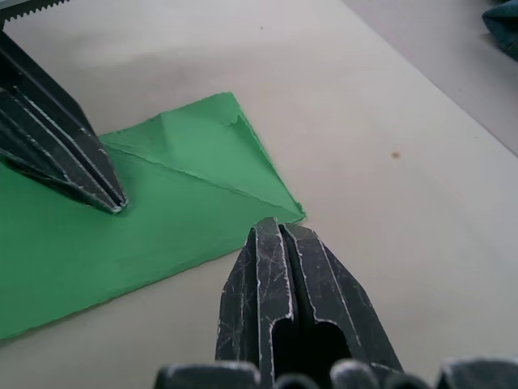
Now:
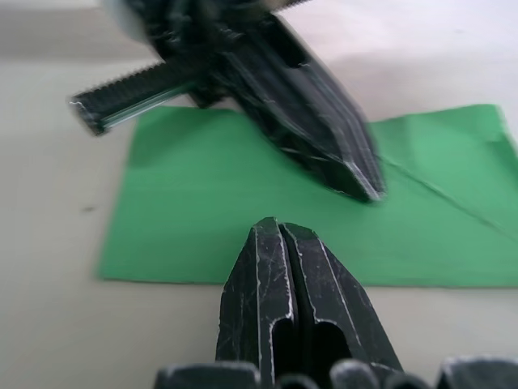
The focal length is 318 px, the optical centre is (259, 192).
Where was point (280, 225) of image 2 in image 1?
on the gripper
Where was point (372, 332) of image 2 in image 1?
on the gripper
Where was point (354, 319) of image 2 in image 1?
on the gripper
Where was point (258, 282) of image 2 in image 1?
on the gripper
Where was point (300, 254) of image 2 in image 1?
on the gripper
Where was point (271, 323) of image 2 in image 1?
on the gripper
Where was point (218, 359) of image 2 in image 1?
on the gripper
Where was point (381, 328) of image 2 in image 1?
on the gripper
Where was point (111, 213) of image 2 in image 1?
out of view
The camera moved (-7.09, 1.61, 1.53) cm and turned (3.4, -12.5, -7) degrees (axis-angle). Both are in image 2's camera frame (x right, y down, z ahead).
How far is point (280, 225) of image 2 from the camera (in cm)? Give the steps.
Same point in image 1: it moves with the camera, so can't triangulate
Depth ≈ 8.6 cm
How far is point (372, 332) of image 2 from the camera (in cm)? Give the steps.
Same point in image 1: it moves with the camera, so can't triangulate
Depth ≈ 5.9 cm
